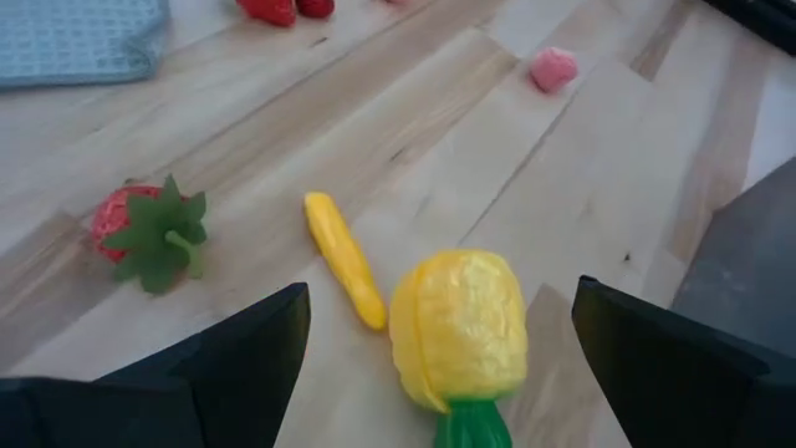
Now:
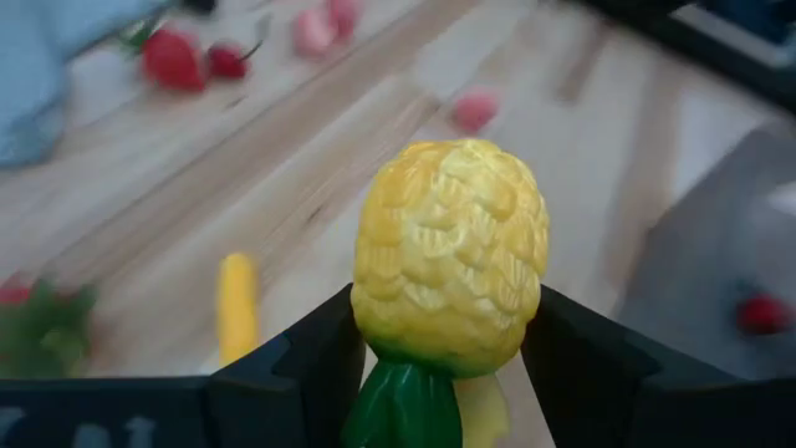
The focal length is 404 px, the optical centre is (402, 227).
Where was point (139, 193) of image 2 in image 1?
[234, 118]
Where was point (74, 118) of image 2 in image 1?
[173, 41]
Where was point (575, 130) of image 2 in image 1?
[650, 102]
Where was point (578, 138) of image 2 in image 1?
[653, 111]
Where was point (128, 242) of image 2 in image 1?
[225, 162]
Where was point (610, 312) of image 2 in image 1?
[678, 287]
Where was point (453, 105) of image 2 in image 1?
[530, 64]
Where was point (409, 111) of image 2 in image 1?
[486, 66]
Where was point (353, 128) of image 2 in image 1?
[432, 78]
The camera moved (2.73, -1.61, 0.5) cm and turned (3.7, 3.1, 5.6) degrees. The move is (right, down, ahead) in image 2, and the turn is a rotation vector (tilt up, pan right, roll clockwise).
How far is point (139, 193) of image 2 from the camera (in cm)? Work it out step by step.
Same point in image 1: (234, 118)
Lens distortion: small
With the camera's turn undone = (234, 118) rotated by (-3.7, -3.1, -5.6) degrees = (202, 161)
Disparity in x = 202 − 139 = 63 px
Pixels from centre = 202 − 402 = -200 px
Depth = (focal length × move right − pixels from centre × move ahead) ÷ disparity = (404 × 2.73 − (-200) × 0.5) ÷ 63 = (1102.92 − (-100)) ÷ 63 = 1202.92 ÷ 63 = 19.1 cm
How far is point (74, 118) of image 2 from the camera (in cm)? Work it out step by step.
Same point in image 1: (173, 41)
Lens distortion: small
With the camera's turn undone = (173, 41) rotated by (-3.7, -3.1, -5.6) degrees = (133, 90)
Disparity in x = 133 − 74 = 59 px
Pixels from centre = 133 − 402 = -269 px
Depth = (focal length × move right − pixels from centre × move ahead) ÷ disparity = (404 × 2.73 − (-269) × 0.5) ÷ 59 = (1102.92 − (-134.5)) ÷ 59 = 1237.42 ÷ 59 = 21.0 cm
